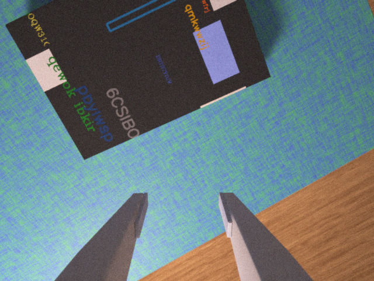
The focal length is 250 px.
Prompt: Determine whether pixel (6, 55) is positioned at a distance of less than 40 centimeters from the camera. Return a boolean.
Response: true

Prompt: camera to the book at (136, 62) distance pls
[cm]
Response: 22.1 centimeters

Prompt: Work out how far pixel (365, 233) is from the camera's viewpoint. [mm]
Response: 1033 millimeters

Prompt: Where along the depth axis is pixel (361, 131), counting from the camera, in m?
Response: 0.277 meters

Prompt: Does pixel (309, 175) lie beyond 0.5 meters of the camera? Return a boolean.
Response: false

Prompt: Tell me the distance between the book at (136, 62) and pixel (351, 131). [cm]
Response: 23.9 centimeters

